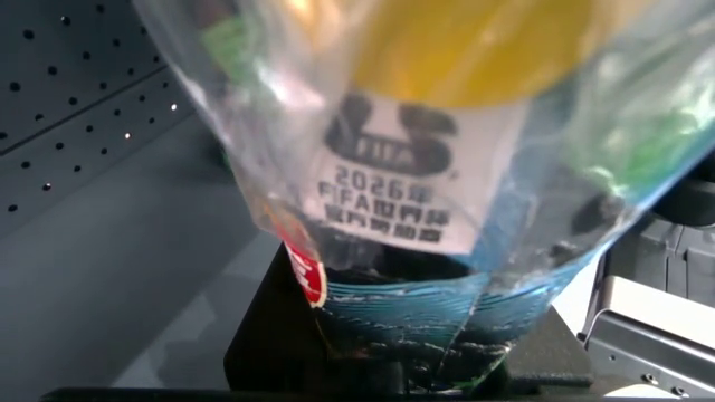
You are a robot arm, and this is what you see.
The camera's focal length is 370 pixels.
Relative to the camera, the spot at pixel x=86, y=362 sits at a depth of 21.4 cm.
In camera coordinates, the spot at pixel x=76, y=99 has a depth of 27.3 cm.
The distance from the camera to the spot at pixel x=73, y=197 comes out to 29.2 cm.
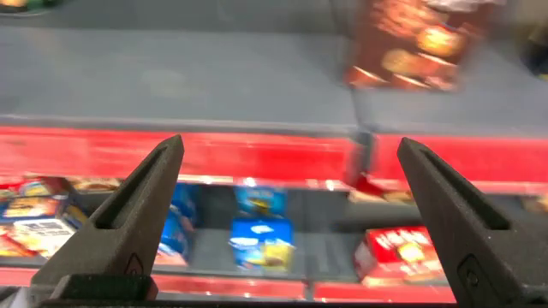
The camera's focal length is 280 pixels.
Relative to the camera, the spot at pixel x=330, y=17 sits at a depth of 31.7 cm.
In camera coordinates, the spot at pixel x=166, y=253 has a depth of 49.5 cm.
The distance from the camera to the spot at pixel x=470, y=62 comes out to 26.2 cm.
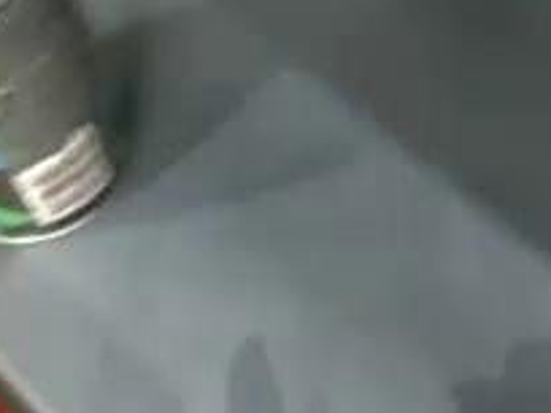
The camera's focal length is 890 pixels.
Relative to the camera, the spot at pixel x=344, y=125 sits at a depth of 30.2 cm.
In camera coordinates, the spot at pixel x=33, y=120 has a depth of 22.2 cm.
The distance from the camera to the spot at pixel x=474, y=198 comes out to 29.0 cm.
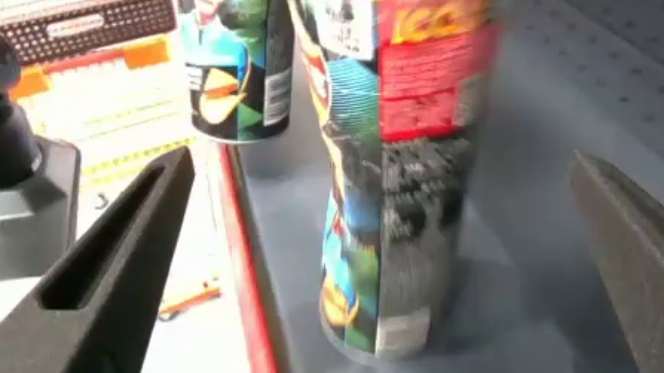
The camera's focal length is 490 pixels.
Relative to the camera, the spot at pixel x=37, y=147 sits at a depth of 52.3 cm.
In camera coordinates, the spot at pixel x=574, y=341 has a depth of 25.6 cm.
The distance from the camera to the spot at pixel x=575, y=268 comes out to 28.8 cm.
